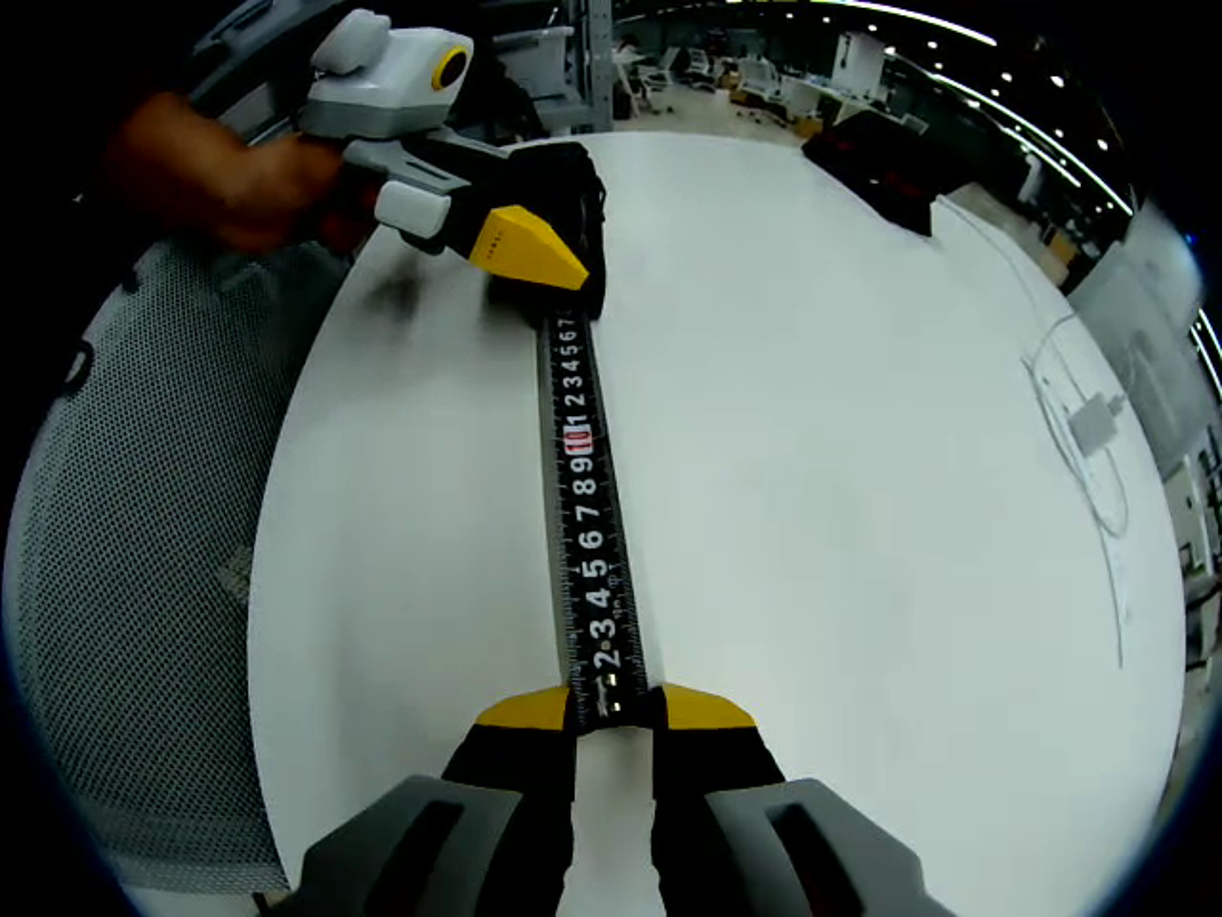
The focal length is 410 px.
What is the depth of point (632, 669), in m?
0.11
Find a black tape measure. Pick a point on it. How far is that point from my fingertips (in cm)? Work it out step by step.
Where the fingertips would meet: at (628, 670), depth: about 12.5 cm
Black tape measure: at (608, 682), depth: about 10.5 cm
Forward = object depth - fingertip depth = 10.5 - 12.5 = -2.0 cm
Right of the fingertips: about -0.6 cm
Down from the fingertips: about -0.6 cm
Straight-line distance = sqrt(forward^2 + right^2 + down^2) = sqrt((-2.0)^2 + (-0.6)^2 + (-0.6)^2) = 2.2 cm
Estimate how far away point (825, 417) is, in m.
0.17
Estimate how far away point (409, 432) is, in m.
0.17
